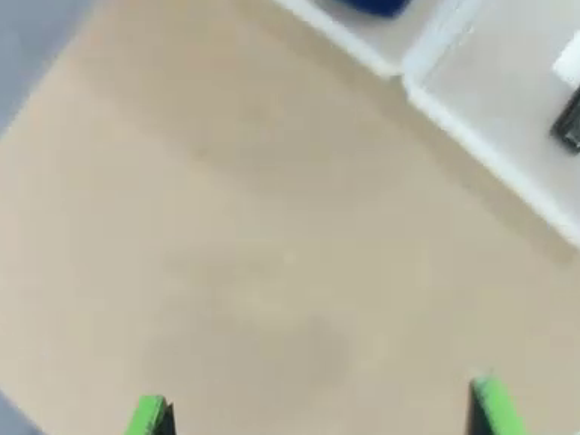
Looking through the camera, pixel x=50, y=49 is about 55.2 in away.
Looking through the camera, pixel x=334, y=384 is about 17.8 in away.
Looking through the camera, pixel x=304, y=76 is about 17.6 in away.
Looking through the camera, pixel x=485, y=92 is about 17.0 in away.
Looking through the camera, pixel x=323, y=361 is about 17.8 in away.
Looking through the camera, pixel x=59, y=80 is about 18.3 in away.
